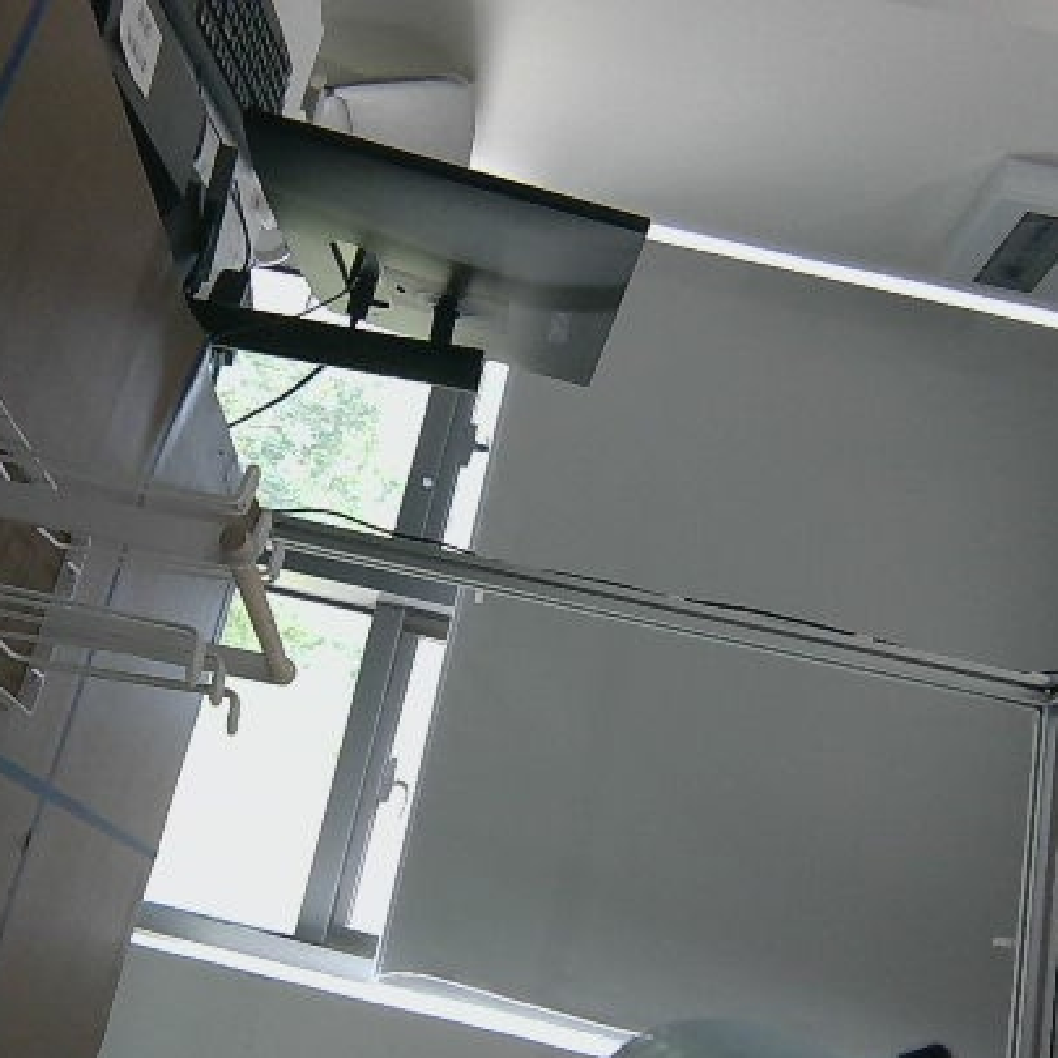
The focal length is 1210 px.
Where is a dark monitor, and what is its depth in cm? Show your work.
Position in the image: (500, 267)
Edges: (273, 207), (618, 302)
Size in the image = sqrt((618 - 273)**2 + (302 - 207)**2) = 358 px
Real size ~ 31.0 cm
Distance from the camera = focal length * real size / size in the image = 1210 * 31.0 / 358 = 104.8 cm
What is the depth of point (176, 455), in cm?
104.6
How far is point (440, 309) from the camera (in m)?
1.169
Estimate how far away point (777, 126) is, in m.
2.364
